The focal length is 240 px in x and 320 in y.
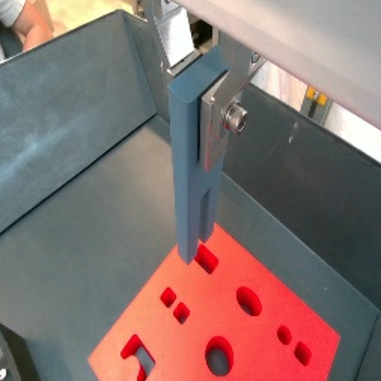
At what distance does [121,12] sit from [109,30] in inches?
1.71

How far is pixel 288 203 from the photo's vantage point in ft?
1.396

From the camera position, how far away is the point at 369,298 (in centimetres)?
37.5

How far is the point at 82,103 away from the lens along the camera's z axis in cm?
49.4

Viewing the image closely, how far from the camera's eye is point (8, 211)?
0.433 m

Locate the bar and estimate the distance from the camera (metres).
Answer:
[190,166], 0.142 metres

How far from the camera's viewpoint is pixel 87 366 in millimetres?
327

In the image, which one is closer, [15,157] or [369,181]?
[369,181]

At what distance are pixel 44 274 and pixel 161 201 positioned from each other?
8.94 inches

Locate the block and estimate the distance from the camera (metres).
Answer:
(261, 347), 0.297 metres

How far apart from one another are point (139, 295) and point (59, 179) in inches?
11.10

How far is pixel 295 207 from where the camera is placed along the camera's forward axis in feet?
1.369

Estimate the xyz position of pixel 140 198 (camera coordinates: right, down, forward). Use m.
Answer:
(-0.101, 0.012, 0.474)

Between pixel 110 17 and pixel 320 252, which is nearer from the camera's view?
pixel 320 252

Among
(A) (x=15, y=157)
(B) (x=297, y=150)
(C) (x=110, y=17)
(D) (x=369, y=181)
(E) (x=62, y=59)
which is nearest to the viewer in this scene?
(D) (x=369, y=181)

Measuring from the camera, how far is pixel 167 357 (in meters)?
0.291

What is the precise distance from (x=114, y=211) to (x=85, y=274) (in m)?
0.105

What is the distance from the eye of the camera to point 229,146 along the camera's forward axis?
1.562 ft

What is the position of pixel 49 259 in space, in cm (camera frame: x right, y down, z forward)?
(-25.0, 9.2, 40.6)
